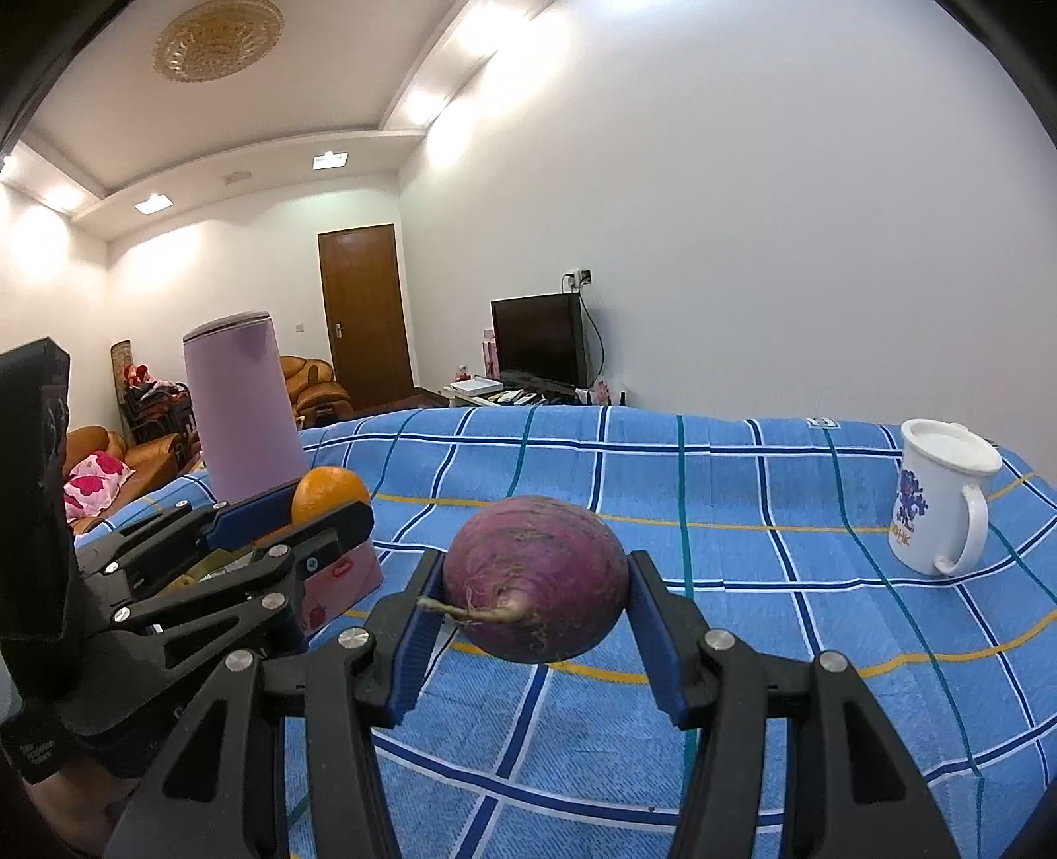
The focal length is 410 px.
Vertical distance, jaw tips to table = 9 cm.
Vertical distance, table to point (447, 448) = 3 cm.
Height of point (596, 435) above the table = 5 cm.
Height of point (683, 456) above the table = 3 cm.
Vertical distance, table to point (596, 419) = 6 cm.
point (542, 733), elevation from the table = 0 cm.
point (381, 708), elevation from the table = 11 cm.
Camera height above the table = 17 cm.
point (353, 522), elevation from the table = 10 cm.
